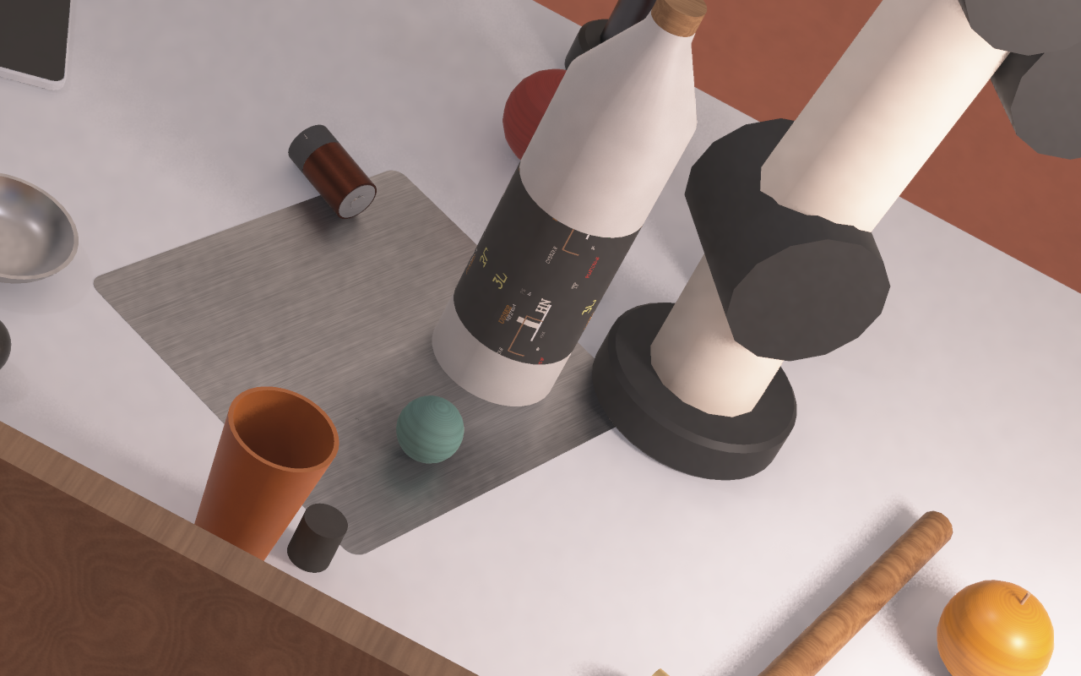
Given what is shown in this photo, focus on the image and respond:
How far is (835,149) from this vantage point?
68.72 inches

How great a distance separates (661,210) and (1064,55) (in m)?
0.460

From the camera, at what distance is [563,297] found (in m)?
1.794

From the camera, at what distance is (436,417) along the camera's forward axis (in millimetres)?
1757

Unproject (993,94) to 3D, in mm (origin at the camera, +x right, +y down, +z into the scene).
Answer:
(605, -325, 3760)

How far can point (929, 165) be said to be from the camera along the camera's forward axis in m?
3.568

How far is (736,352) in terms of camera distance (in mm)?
1842

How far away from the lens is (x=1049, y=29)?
166.5 cm

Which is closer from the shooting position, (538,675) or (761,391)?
(538,675)

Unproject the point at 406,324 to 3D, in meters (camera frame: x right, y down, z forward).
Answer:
(-0.089, -0.009, 1.875)

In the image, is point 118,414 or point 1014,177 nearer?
point 118,414

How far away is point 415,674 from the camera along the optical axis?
1209 millimetres

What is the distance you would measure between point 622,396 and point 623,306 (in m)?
0.131

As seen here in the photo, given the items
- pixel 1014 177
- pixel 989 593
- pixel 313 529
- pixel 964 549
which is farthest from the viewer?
pixel 1014 177

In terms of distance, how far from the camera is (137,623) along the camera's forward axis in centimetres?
123.6

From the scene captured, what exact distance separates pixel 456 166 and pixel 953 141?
1.719 m

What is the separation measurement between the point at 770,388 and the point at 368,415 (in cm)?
29.5
